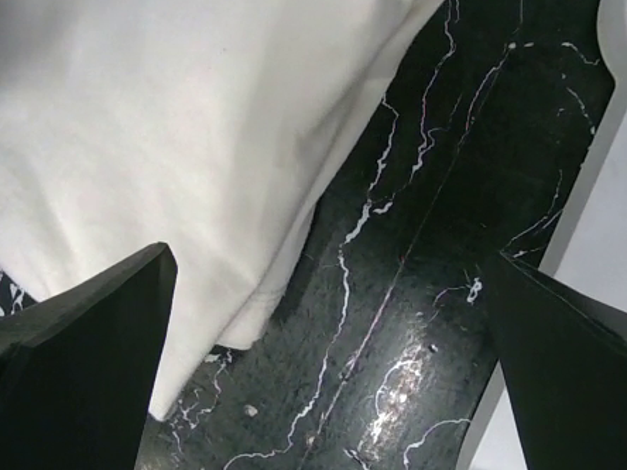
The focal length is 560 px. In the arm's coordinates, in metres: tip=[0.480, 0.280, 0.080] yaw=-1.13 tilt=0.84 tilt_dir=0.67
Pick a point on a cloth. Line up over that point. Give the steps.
Cloth: at (85, 127)
Spot straight below the gripper: (369, 235)
Offset right in the picture ≈ -0.102 m
Offset up in the picture ≈ 0.042 m
Picture right, in the arm's axes = (cos(yaw), sin(yaw)) = (cos(-1.13), sin(-1.13)) = (0.427, -0.904)
Picture up, in the arm's axes = (-sin(yaw), cos(yaw)) = (0.904, 0.427)
Move = offset right * picture right + offset up * picture up = -0.102 * (0.427, -0.904) + 0.042 * (0.904, 0.427) = (-0.006, 0.110) m
Target = tip + move = (0.480, 0.280) + (-0.006, 0.110) = (0.474, 0.390) m
Distance to move = sqrt((-0.006)^2 + 0.110^2) = 0.110 m
Lined up to begin with (within 0.02 m)? 0.110 >= 0.02, so no
